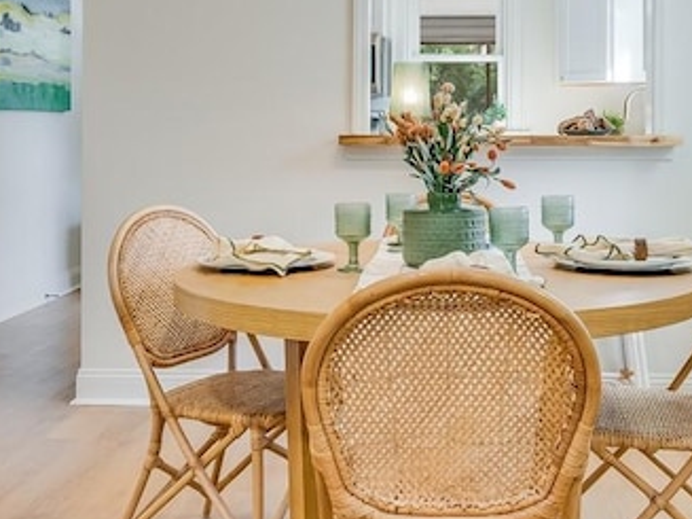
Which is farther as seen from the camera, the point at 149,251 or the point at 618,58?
the point at 618,58

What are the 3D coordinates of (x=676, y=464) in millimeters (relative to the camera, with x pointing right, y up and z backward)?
(1042, -646, -2729)

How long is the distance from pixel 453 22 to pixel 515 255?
425 centimetres

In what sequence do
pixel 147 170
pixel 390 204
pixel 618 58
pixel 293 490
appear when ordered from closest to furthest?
pixel 293 490 → pixel 390 204 → pixel 147 170 → pixel 618 58

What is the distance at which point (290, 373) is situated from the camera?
176 cm

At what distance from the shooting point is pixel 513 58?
18.5 feet

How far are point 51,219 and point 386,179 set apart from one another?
2.94 meters

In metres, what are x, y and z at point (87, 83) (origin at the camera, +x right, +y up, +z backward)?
(-0.99, 0.68, -3.41)

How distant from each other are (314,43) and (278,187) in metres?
0.57

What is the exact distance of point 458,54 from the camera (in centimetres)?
578

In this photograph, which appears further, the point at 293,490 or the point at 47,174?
the point at 47,174

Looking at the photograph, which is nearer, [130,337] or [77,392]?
[130,337]

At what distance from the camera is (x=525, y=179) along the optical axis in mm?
3331

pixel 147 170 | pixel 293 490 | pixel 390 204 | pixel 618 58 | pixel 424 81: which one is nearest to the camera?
pixel 293 490

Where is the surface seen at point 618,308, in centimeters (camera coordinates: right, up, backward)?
(46, -8, -145)

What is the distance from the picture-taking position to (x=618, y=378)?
3.12m

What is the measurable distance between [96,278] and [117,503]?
114 cm

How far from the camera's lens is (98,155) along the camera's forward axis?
3440mm

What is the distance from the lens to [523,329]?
45.7 inches

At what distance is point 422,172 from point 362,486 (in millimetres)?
761

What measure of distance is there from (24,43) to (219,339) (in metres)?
3.37

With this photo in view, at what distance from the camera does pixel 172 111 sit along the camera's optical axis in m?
3.40

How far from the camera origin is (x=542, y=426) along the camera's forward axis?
3.97 feet
